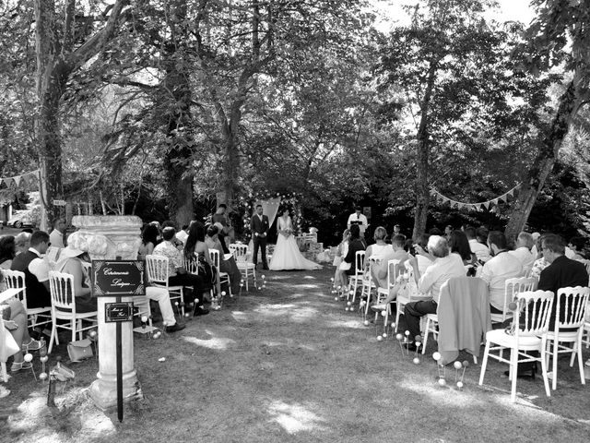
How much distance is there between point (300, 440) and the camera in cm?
334

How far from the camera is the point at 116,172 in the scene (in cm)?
1286

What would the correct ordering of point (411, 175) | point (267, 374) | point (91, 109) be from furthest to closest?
point (411, 175) > point (91, 109) > point (267, 374)

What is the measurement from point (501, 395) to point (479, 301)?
3.13 feet

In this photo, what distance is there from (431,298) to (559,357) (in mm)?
1462

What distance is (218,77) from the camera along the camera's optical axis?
9.98 metres

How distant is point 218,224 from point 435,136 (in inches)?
241

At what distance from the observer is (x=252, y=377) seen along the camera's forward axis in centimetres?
455

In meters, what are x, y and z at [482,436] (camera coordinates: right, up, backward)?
(1.24, -1.42, -3.40)

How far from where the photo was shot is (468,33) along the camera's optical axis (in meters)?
11.5

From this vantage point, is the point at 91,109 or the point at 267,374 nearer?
the point at 267,374

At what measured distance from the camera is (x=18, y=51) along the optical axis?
9219 mm

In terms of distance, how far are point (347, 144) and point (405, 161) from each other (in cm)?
311

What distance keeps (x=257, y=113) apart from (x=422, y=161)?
171 inches

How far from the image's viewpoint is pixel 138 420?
11.9 ft

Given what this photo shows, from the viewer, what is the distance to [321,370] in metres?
4.71

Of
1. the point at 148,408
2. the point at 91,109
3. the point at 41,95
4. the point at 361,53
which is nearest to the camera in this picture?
the point at 148,408

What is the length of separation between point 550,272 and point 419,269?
159 centimetres

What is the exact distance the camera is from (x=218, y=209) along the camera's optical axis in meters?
10.5

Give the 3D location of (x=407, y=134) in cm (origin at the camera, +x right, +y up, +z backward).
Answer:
(308, 239, -1410)

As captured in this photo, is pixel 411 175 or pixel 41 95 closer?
pixel 41 95

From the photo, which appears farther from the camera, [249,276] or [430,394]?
[249,276]

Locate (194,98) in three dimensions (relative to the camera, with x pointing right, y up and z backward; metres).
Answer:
(-2.28, 2.77, -11.58)
